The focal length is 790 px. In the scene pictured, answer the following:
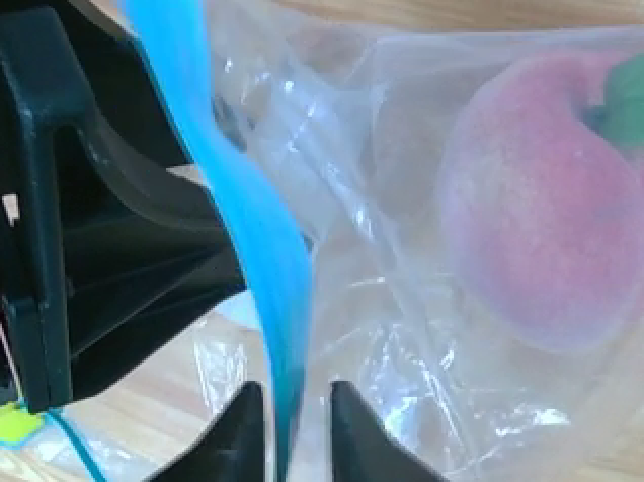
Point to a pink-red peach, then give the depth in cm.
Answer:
[545,219], 24.0 cm

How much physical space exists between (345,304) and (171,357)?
0.074 m

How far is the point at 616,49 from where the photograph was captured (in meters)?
0.242

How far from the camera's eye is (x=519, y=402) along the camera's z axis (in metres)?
0.246

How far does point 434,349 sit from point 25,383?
133mm

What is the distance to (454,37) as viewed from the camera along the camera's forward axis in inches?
10.15

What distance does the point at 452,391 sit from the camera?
0.250 m

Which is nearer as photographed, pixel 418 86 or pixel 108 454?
pixel 418 86

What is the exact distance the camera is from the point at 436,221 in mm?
251

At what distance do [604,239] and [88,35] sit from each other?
15.6 cm

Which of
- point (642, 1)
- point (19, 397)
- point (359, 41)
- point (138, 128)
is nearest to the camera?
point (19, 397)

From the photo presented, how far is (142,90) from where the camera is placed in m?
0.209

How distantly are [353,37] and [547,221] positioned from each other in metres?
0.089

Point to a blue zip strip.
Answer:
(256,250)

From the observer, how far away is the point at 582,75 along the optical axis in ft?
0.799

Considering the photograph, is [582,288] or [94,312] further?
[582,288]

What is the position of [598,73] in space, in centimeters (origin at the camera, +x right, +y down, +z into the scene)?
(8.3, -5.0, 24.2)

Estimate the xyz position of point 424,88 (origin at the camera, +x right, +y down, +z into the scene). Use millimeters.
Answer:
(33, -49, 257)

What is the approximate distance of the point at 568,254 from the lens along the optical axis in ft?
0.785
